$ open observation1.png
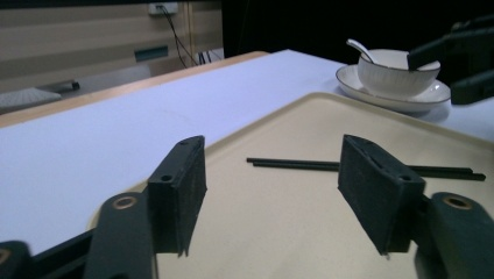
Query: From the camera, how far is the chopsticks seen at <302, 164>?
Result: The chopsticks seen at <302, 164> sit about 26.4cm away.
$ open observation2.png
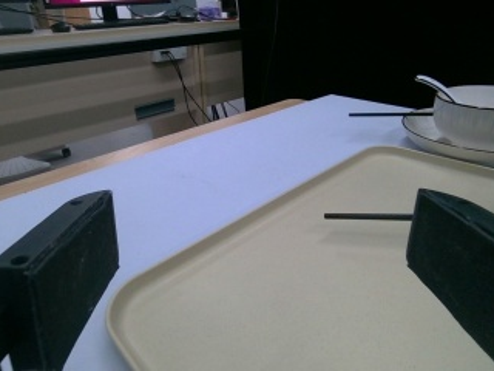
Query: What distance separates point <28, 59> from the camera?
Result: That's 97.3cm.
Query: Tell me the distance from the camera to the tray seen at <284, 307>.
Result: The tray seen at <284, 307> sits about 21.3cm away.
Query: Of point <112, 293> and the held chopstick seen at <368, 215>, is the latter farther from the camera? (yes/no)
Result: Yes.
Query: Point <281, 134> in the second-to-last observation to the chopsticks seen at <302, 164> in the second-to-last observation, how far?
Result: Best guess: 6.6cm.
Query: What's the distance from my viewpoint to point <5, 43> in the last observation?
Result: The camera is 95.0cm from point <5, 43> in the last observation.
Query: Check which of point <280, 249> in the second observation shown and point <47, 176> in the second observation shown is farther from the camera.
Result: It would be point <47, 176> in the second observation shown.
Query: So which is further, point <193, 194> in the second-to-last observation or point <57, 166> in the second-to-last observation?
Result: Probably point <57, 166> in the second-to-last observation.
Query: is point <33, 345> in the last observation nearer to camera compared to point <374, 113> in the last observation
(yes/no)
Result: Yes.
